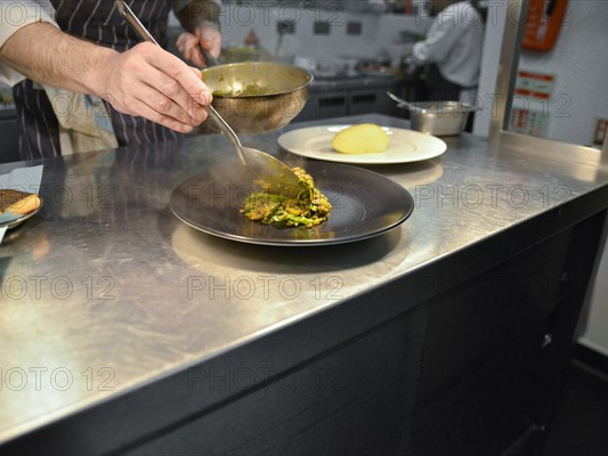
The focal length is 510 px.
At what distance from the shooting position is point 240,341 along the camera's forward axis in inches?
24.1

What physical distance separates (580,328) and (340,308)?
1845mm

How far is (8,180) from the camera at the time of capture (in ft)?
3.34

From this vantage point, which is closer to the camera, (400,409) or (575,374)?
(400,409)

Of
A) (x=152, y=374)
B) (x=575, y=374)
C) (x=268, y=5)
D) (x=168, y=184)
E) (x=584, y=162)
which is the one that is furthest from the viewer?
(x=268, y=5)

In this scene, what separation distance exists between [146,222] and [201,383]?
1.42 feet

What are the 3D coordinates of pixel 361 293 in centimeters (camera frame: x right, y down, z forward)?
(8, 9, 73)

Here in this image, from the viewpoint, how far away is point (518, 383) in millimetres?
1399

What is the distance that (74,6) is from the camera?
148cm

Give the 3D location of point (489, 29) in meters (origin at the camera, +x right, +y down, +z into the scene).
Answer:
(0.76, -0.81, 2.11)

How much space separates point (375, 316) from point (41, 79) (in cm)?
89

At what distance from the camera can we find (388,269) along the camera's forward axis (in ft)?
2.60

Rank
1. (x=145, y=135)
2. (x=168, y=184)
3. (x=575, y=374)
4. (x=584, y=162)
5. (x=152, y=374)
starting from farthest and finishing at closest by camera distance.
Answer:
(x=575, y=374), (x=145, y=135), (x=584, y=162), (x=168, y=184), (x=152, y=374)

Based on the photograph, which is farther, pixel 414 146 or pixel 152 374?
pixel 414 146

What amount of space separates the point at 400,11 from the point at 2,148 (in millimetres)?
4577

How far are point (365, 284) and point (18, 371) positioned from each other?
45 cm

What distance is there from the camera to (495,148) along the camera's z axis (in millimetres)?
1561

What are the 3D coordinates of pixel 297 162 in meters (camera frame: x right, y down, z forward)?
(-0.02, -0.16, 1.22)

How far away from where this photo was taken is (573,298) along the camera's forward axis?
1490mm

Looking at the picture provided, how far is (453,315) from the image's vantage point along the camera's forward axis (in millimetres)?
1029

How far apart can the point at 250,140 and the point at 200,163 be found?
0.28 m

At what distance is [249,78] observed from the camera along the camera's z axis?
1275 mm

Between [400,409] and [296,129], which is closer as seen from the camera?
[400,409]
